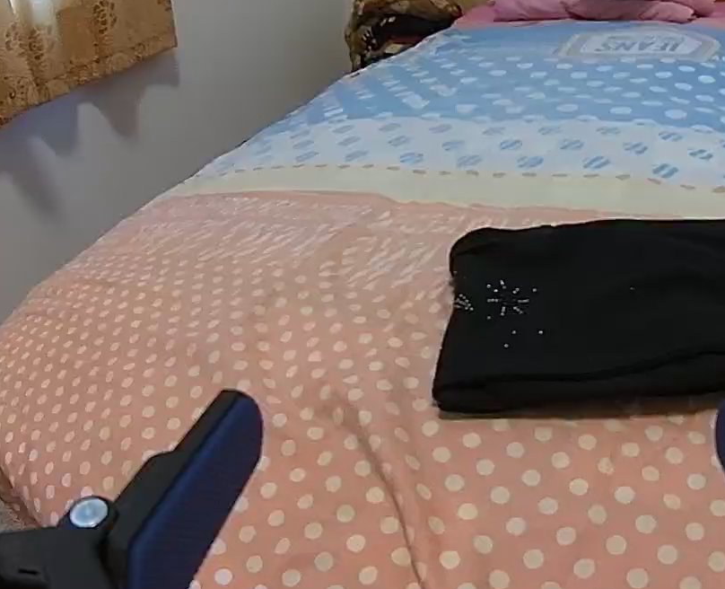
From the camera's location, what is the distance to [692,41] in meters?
0.876

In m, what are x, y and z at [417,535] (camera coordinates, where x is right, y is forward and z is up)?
(0.021, 0.234, -0.110)

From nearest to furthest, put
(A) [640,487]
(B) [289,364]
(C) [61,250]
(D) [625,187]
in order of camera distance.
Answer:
(A) [640,487] → (B) [289,364] → (D) [625,187] → (C) [61,250]

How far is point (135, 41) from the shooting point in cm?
124.3

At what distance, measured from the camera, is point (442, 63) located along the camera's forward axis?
967mm

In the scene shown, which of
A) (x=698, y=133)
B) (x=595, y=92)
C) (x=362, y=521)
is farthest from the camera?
(x=595, y=92)

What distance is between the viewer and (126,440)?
32.5 centimetres

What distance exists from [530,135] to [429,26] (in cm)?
114.4

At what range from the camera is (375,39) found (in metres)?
1.638

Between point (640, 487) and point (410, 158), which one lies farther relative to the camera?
point (410, 158)

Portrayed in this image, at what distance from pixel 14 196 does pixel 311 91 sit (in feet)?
3.785

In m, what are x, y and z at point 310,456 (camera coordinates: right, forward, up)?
(-0.031, 0.292, -0.088)

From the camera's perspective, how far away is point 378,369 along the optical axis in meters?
0.336

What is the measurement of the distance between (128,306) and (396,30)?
56.89 inches

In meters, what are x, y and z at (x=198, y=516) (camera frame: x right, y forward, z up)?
(-0.029, 0.085, -0.037)

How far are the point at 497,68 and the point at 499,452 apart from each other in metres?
0.789

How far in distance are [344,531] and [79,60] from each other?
127.9cm

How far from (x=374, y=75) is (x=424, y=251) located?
0.676 m

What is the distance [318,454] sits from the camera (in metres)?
0.292

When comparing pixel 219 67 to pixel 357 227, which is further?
pixel 219 67

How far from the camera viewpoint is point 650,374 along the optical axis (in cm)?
25.2

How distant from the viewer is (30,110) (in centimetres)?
109.4

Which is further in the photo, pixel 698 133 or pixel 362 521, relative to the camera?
pixel 698 133
